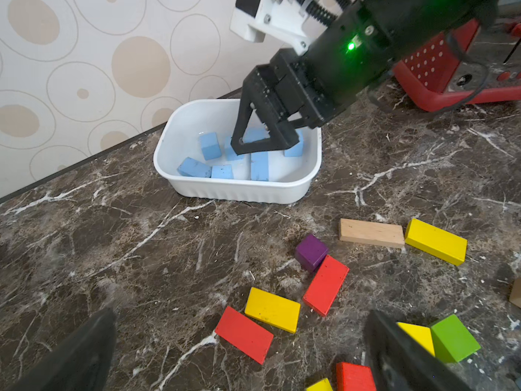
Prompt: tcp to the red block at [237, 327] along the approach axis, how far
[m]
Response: ~0.118m

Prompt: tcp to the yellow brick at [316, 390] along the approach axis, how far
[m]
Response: ~0.068m

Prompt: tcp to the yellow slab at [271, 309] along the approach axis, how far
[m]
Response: ~0.131m

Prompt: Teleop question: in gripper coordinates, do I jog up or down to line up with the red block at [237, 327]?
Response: down

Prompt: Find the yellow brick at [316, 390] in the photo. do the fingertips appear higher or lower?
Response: higher

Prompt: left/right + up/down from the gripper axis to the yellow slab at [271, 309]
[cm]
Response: right 3.6cm / down 16.5cm

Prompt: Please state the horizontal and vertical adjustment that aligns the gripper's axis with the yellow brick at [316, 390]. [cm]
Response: right 7.4cm / down 19.2cm

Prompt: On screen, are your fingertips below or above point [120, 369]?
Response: above

